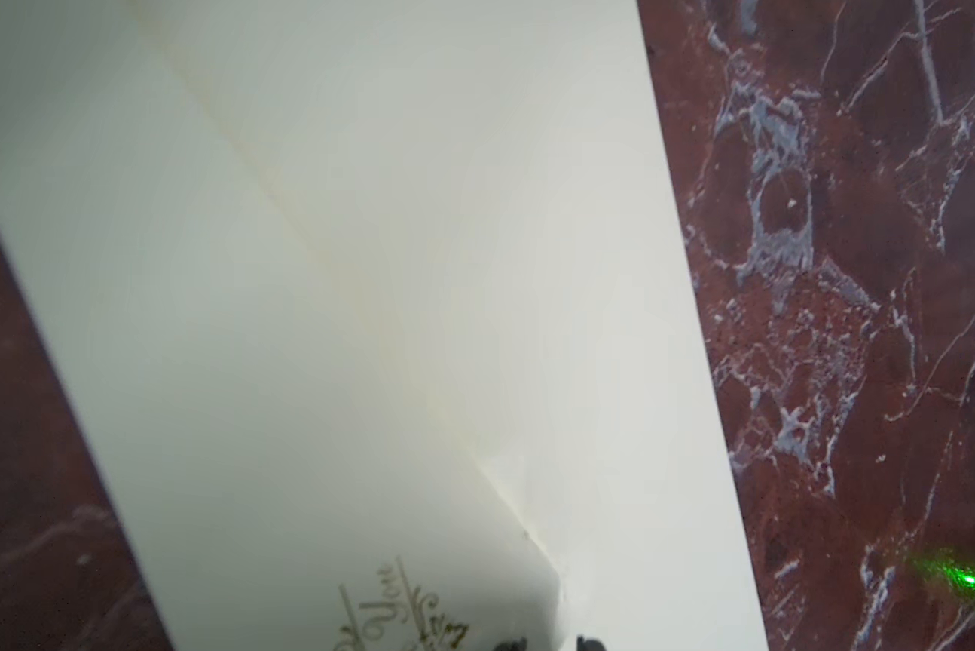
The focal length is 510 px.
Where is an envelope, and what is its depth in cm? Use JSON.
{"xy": [314, 155], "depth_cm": 8.0}
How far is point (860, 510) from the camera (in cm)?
15.6
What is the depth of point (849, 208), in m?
0.15
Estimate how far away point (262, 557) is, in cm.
7.8
